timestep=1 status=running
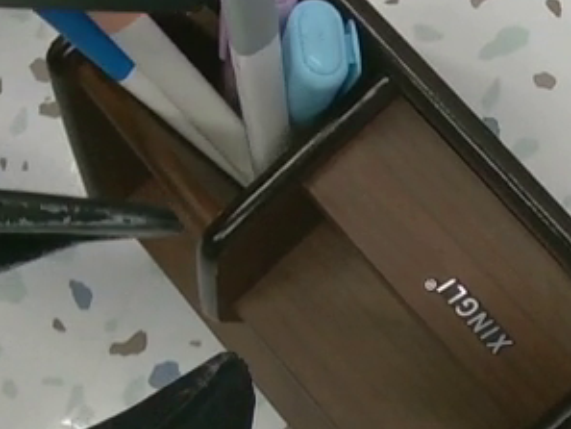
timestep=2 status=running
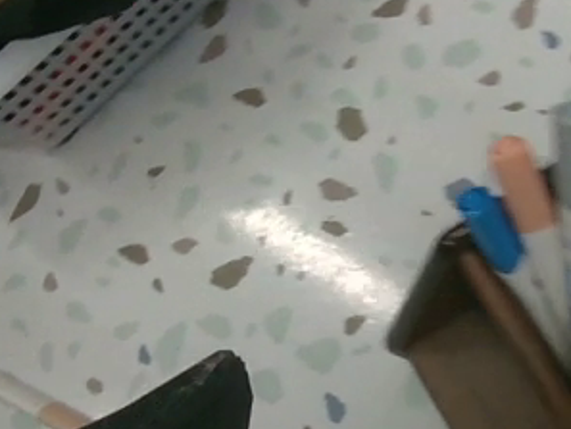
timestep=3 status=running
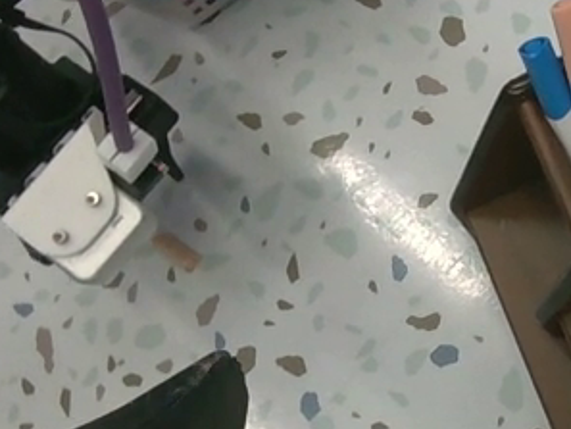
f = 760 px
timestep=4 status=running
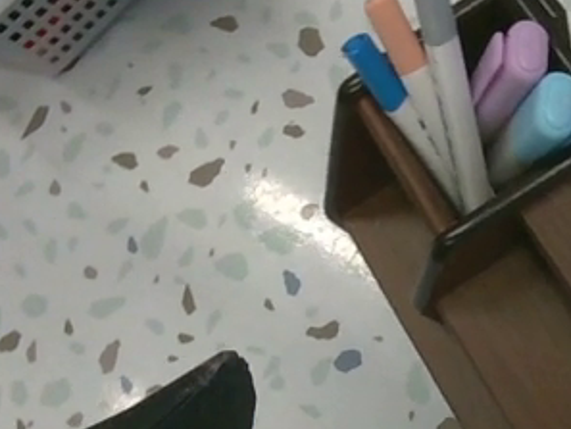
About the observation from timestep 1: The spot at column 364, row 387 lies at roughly 246 mm from the camera.
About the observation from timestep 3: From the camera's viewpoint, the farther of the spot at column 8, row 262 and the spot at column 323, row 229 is the spot at column 8, row 262.
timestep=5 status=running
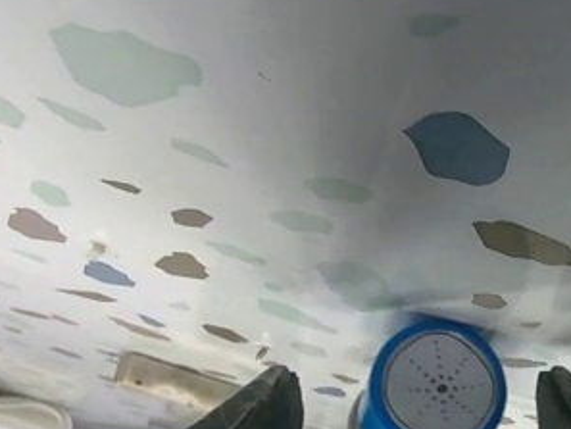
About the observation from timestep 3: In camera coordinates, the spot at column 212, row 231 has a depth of 486 mm.
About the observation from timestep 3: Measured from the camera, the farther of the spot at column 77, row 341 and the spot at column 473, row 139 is the spot at column 77, row 341.
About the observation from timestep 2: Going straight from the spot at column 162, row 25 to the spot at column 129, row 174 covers 84 mm.
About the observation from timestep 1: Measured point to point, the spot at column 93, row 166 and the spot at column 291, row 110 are 107 mm apart.
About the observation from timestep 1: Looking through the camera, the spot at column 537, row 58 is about 337 mm away.
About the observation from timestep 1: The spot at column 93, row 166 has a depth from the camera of 299 mm.
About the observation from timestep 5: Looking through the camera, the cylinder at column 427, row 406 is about 144 mm away.
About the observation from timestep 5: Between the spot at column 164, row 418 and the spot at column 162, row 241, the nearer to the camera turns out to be the spot at column 162, row 241.
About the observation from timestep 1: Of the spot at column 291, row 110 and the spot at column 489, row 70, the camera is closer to the spot at column 291, row 110.
